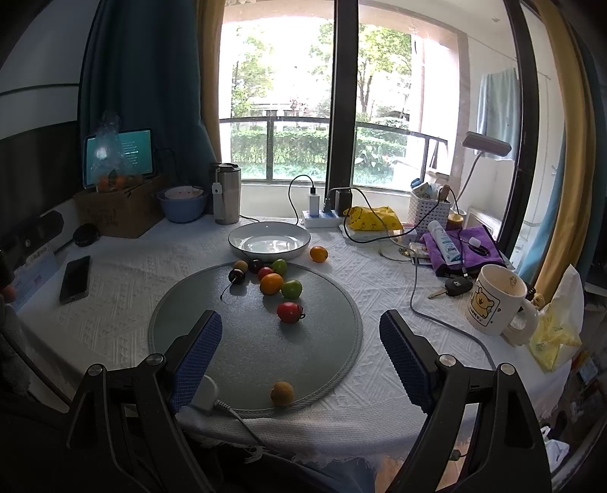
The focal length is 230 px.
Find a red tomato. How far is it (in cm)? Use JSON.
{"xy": [290, 311], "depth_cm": 30.3}
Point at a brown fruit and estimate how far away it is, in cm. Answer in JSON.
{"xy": [282, 392], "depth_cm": 19.7}
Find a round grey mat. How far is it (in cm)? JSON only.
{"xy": [326, 341], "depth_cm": 28.7}
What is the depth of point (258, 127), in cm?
189.3
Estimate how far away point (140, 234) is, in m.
0.53
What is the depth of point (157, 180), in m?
0.58
